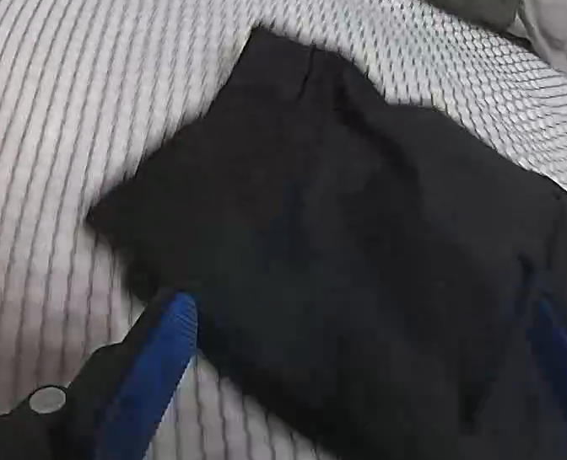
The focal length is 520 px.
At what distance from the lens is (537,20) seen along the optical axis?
387 millimetres

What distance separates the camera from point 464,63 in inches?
15.24

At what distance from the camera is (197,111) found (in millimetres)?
289

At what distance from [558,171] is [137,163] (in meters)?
0.304

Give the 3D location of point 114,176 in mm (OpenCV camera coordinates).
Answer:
(-86, -25, 254)

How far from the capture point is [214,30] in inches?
12.80

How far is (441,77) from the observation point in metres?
0.369

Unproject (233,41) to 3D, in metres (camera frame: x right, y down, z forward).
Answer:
(-0.035, -0.122, 0.325)

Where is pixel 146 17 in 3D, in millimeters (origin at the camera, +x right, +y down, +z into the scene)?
(-93, -135, 312)

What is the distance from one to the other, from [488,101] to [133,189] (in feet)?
0.903

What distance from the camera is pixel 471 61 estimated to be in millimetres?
391

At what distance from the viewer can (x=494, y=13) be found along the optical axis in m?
0.386

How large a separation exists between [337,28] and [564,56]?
222 mm

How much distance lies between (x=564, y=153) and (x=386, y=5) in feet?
0.639

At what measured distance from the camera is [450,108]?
1.160 feet

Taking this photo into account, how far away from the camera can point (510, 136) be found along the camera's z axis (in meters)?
0.361
